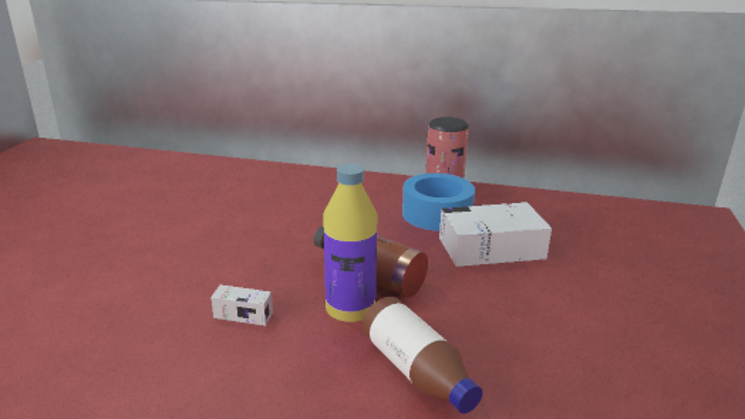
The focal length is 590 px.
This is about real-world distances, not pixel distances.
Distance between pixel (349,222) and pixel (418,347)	152 millimetres
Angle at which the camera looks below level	27°
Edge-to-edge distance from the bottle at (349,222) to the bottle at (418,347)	38 millimetres
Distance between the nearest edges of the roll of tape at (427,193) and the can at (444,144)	9 millimetres
